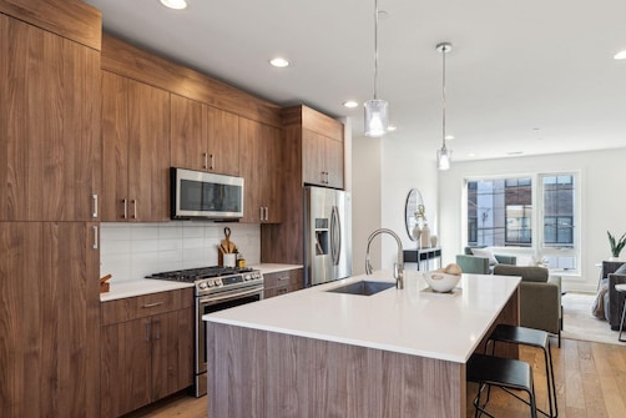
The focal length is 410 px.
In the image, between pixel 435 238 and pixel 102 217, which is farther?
pixel 435 238

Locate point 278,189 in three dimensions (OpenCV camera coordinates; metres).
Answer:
(-0.35, -0.21, 4.41)

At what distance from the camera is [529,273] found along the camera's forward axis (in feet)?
13.9

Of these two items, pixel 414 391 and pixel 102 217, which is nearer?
pixel 414 391

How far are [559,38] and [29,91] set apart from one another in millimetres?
3289

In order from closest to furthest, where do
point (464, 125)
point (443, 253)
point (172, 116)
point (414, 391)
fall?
point (414, 391), point (172, 116), point (464, 125), point (443, 253)

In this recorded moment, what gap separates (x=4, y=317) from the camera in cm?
213

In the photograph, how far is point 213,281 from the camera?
325 centimetres

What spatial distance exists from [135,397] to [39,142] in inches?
64.9

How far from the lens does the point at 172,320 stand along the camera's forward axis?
2979 millimetres

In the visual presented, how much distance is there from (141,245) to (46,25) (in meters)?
1.66

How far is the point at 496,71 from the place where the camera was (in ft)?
11.4

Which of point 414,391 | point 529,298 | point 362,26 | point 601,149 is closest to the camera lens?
point 414,391

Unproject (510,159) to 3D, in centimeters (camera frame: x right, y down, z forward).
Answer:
(397, -100, 803)

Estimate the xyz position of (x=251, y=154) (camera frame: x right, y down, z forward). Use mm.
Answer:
(-586, -526, 4079)

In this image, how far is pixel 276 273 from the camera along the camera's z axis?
390 cm

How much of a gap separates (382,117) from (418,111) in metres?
2.69

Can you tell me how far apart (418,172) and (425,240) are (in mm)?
1303

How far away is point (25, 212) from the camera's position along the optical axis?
223 cm

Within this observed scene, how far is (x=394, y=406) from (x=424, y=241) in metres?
5.96

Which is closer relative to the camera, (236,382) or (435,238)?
(236,382)

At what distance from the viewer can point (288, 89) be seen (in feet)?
13.5

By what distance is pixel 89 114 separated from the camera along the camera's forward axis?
255cm
